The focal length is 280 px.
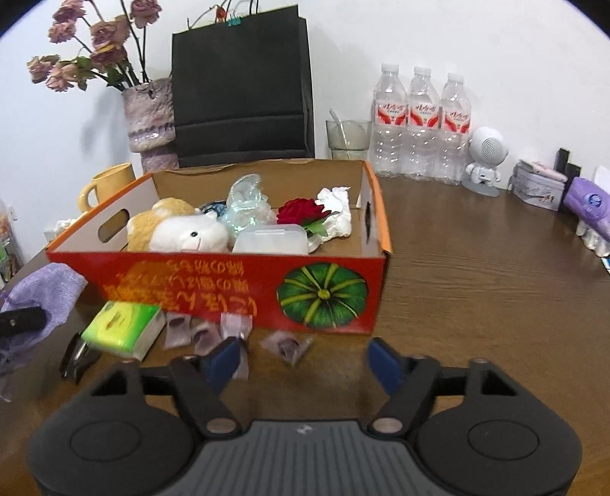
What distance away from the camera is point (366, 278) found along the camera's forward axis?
17.1 cm

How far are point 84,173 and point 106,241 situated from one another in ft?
2.152

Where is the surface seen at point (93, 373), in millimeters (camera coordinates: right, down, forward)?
(-174, 81, 174)

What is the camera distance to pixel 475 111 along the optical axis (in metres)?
0.428

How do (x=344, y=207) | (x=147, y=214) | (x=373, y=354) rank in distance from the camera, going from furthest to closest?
(x=344, y=207) > (x=147, y=214) > (x=373, y=354)

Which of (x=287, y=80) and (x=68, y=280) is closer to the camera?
(x=68, y=280)

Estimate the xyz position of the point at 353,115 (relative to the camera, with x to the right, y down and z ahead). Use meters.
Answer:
(0.094, -0.317, 0.497)

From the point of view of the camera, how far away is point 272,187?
375 mm

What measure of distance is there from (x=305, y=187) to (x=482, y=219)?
0.272m

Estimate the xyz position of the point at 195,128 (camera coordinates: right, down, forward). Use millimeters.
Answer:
(-206, -271, 448)

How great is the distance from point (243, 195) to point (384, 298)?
179 millimetres

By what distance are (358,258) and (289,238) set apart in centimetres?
9.2

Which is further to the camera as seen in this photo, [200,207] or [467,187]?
[467,187]

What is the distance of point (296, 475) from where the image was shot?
0.137ft

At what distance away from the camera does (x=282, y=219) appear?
0.266 m

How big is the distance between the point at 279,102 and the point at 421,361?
448 millimetres

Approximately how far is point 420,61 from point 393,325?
507 mm

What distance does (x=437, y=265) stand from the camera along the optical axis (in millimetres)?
277

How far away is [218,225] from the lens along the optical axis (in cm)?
27.0

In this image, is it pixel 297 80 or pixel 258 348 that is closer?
pixel 258 348

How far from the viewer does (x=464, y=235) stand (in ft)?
1.082

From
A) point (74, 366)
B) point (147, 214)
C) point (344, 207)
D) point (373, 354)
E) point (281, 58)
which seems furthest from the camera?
point (281, 58)

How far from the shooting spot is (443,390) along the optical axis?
8.0cm
